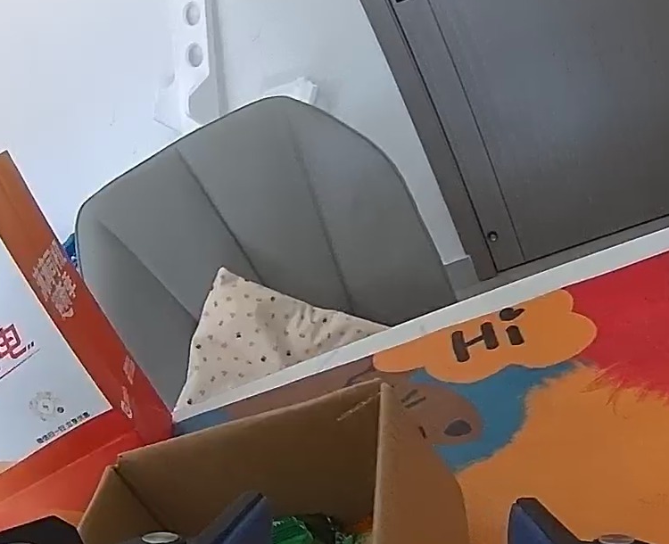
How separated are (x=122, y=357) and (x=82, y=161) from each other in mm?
1602

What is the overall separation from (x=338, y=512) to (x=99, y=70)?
71.01 inches

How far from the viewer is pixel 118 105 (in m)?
1.852

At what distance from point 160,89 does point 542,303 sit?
161.3 cm

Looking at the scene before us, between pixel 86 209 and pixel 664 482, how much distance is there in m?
0.794

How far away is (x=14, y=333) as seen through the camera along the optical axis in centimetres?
39.9

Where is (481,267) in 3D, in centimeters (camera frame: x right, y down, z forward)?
(44.6, -1.9, 200.8)

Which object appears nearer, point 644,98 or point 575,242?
point 644,98

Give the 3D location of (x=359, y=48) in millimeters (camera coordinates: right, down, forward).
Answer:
(62, -612, 1753)

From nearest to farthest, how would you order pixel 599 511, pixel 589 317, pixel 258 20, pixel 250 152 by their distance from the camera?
pixel 599 511 → pixel 589 317 → pixel 250 152 → pixel 258 20

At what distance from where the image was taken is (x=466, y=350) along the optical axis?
45.3 cm

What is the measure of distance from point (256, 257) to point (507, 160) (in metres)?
1.139

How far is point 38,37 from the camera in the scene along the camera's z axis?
69.63 inches

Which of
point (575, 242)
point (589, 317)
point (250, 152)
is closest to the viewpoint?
point (589, 317)

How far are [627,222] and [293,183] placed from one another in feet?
4.455

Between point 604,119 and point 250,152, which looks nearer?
point 250,152

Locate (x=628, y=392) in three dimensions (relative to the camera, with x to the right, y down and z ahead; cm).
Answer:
(16.4, 6.5, 34.3)

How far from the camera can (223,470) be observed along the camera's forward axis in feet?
0.997

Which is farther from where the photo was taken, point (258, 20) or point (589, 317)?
point (258, 20)

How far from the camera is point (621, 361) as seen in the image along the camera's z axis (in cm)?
37.0

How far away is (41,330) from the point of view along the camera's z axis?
15.84 inches

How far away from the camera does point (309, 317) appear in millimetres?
916

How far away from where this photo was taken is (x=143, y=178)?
0.914 meters
